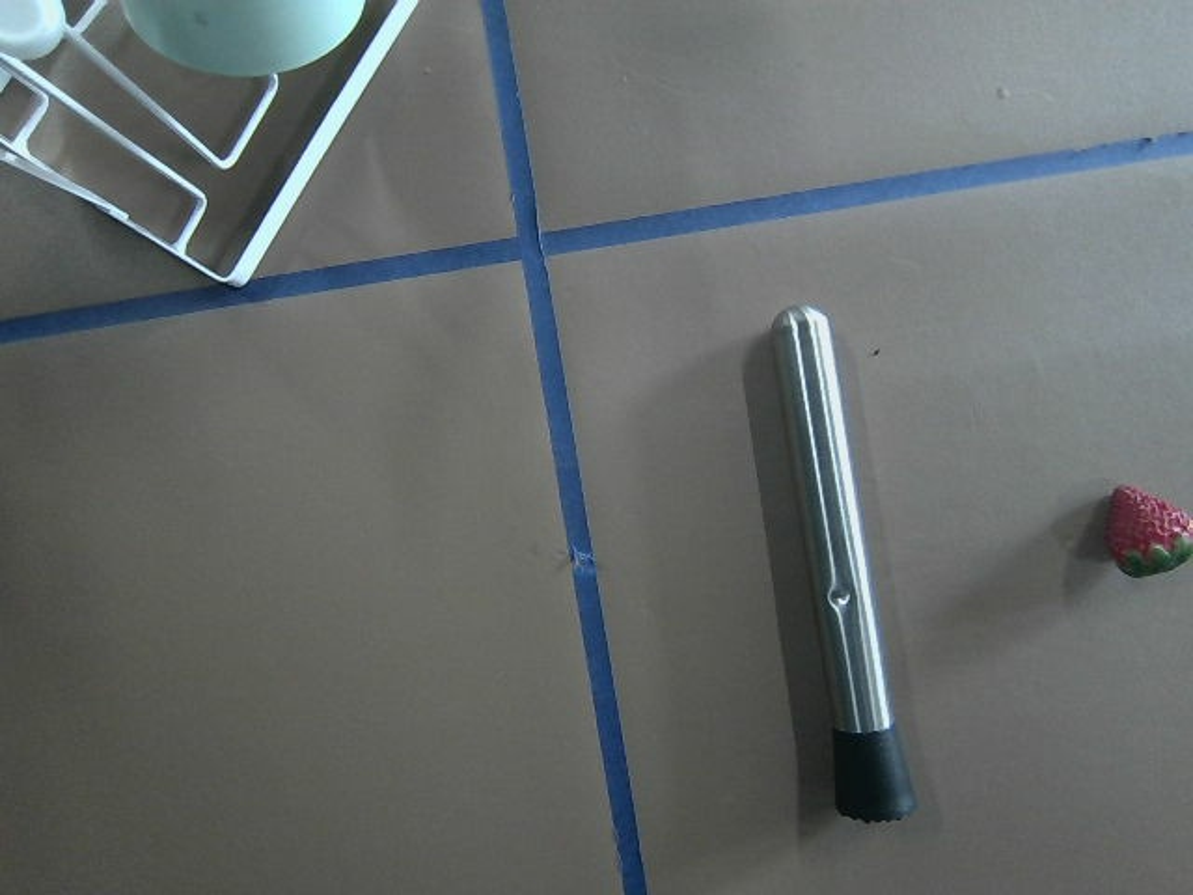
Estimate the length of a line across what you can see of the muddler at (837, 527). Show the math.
Actual size ≈ 20.7 cm
Edge pixels: (808, 307), (877, 821)
Apparent size = √((877 − 808)² + (821 − 307)²) = 519 px
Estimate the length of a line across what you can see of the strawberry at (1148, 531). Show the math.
Actual size ≈ 3.4 cm
Edge pixels: (1148, 493), (1148, 575)
Apparent size = 575 − 493 = 82 px
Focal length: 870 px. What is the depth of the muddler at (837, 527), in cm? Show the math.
Distance from the camera = focal length × actual size ÷ apparent size = 870 × 20.7 ÷ 519 = 34.7 cm
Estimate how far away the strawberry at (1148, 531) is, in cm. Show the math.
Distance from the camera = focal length × actual size ÷ apparent size = 870 × 3.4 ÷ 82 = 36.1 cm
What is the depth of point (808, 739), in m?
0.366
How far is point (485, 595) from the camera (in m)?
0.364
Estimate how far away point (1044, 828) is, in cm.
36.7
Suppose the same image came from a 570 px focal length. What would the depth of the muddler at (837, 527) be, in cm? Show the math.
Distance from the camera = focal length × actual size ÷ apparent size = 570 × 20.7 ÷ 519 = 22.7 cm
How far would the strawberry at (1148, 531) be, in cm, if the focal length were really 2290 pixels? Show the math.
Distance from the camera = focal length × actual size ÷ apparent size = 2290 × 3.4 ÷ 82 = 95.0 cm
